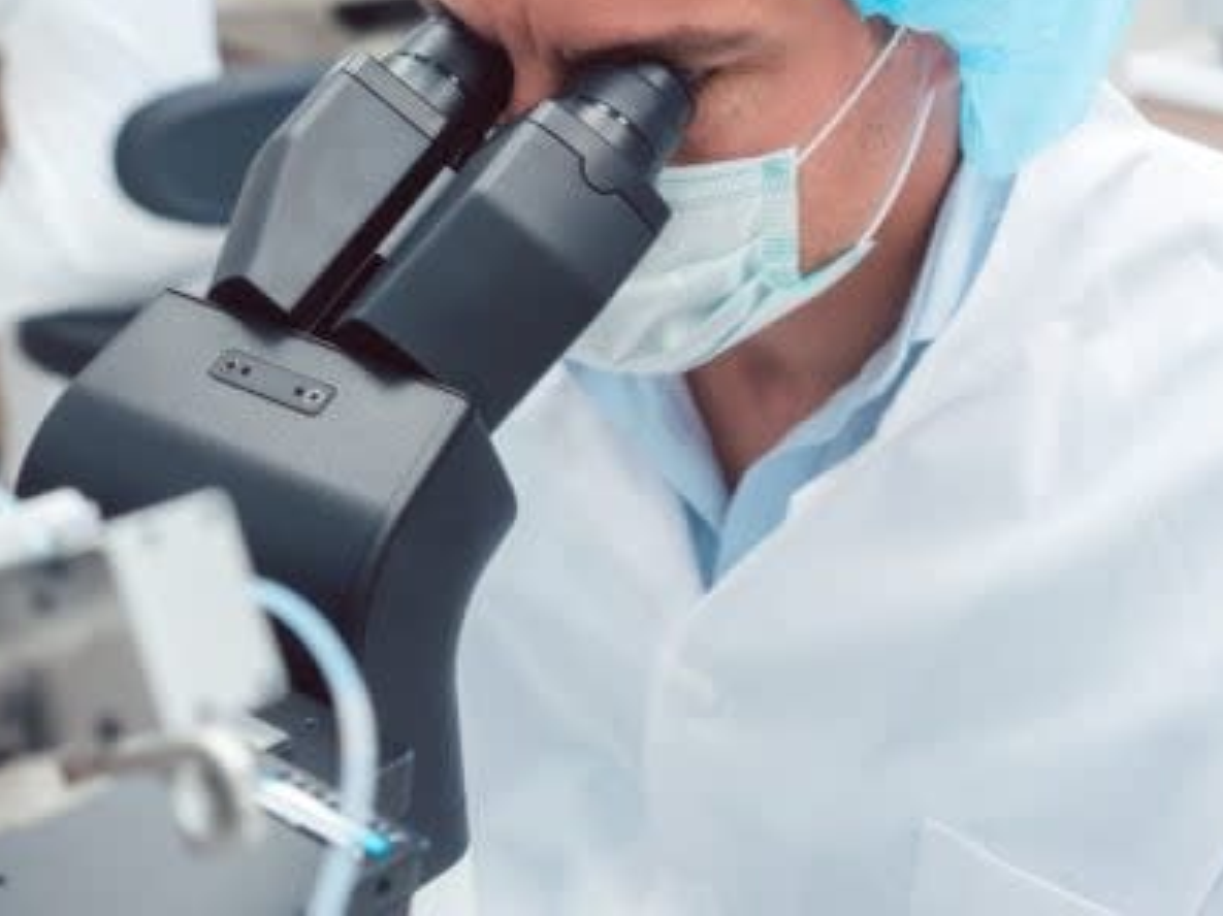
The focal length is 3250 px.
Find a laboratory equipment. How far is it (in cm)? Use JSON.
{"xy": [382, 348], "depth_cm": 110.4}
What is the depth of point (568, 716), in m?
1.548
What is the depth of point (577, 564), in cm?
153.2
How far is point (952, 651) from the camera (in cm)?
139.4
